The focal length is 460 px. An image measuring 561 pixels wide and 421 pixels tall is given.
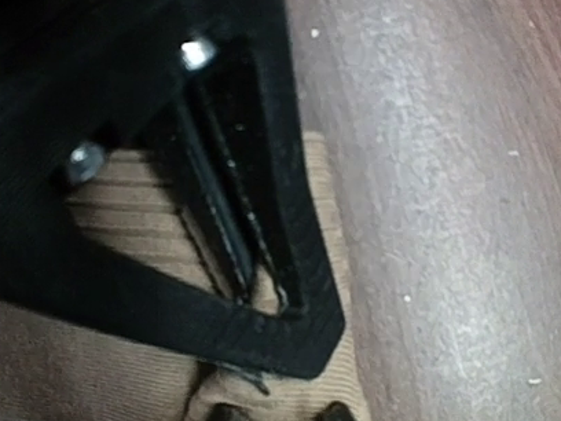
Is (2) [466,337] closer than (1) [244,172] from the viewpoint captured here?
No

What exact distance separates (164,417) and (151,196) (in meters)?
0.053

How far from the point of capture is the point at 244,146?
7.6 cm

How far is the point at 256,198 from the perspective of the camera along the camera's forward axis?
0.080 metres

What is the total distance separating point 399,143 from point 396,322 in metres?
0.046

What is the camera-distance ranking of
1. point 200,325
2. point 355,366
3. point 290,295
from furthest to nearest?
point 355,366 → point 290,295 → point 200,325

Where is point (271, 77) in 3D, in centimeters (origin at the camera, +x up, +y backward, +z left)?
(2.0, -6.9, 0.1)

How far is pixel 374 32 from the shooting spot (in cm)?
11.8

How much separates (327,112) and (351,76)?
0.012m

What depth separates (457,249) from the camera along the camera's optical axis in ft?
0.375

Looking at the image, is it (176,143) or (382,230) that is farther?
(382,230)

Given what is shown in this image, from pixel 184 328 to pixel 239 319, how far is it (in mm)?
11

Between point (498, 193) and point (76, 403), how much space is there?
0.122 metres

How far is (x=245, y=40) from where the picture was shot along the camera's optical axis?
0.063 metres

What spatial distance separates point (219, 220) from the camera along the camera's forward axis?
0.287 feet

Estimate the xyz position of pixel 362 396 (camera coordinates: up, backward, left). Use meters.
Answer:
(-0.046, -0.107, -0.020)

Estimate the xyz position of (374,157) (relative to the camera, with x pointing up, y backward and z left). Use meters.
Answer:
(0.013, -0.115, -0.024)

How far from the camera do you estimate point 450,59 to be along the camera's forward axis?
0.118 metres

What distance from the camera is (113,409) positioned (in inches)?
3.96

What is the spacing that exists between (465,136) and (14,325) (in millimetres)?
126

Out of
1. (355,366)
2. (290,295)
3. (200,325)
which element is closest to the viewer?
(200,325)

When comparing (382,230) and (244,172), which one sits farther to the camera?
(382,230)

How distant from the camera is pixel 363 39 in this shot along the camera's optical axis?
11.7cm
